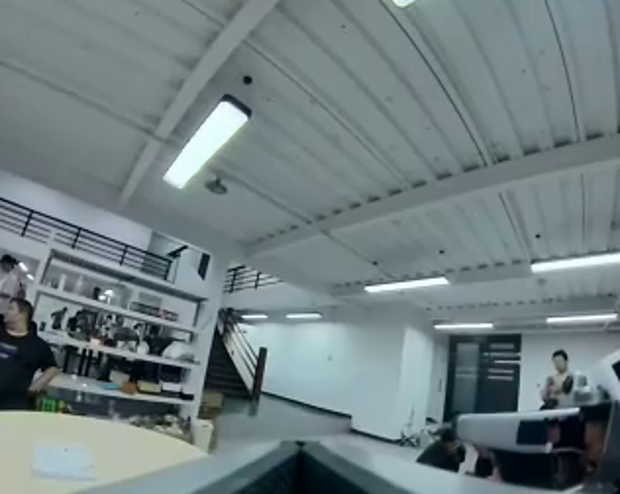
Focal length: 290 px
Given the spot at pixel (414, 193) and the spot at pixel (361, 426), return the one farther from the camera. the spot at pixel (361, 426)
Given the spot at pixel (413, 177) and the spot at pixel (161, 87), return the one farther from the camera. the spot at pixel (413, 177)
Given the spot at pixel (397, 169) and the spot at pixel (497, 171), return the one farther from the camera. the spot at pixel (397, 169)
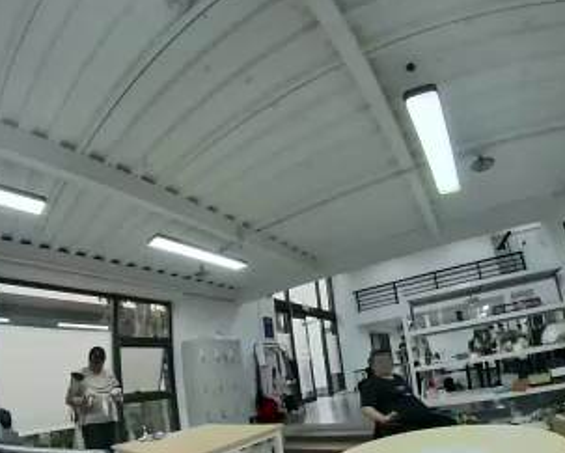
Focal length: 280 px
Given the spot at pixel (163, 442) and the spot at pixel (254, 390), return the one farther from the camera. the spot at pixel (254, 390)
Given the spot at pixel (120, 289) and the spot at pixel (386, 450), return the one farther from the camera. the spot at pixel (120, 289)
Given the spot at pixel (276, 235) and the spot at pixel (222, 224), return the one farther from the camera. the spot at pixel (276, 235)
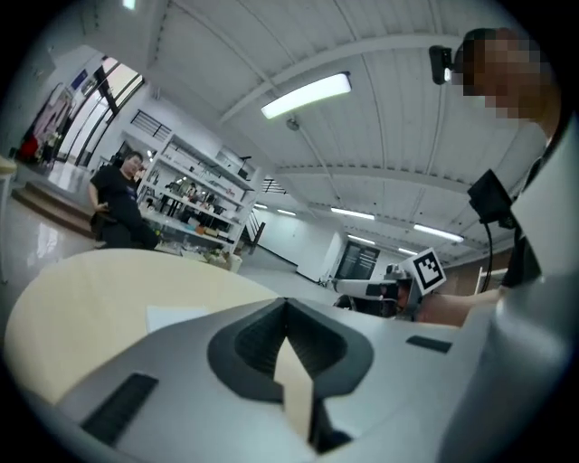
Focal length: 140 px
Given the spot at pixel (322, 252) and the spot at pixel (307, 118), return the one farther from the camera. the spot at pixel (322, 252)
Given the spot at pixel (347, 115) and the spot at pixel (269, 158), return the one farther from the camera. the spot at pixel (269, 158)
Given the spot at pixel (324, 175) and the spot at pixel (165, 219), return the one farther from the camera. the spot at pixel (324, 175)
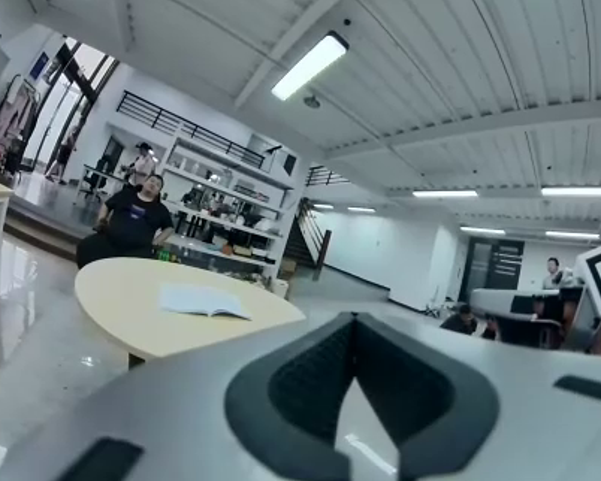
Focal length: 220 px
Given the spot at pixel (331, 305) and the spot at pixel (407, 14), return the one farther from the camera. the spot at pixel (331, 305)
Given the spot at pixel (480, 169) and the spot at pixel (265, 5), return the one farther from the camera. the spot at pixel (480, 169)
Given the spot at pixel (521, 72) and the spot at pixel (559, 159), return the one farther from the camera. the spot at pixel (559, 159)
